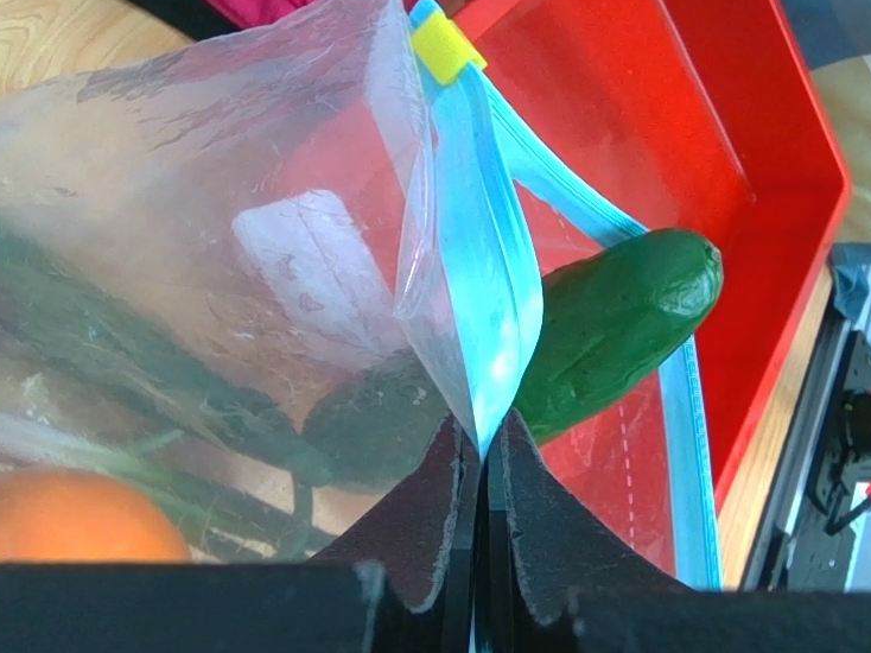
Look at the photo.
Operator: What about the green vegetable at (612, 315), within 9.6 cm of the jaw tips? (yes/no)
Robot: Yes.
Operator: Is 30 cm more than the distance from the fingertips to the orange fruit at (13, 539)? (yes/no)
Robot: Yes.
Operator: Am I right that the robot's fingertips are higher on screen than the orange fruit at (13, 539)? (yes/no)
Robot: Yes.
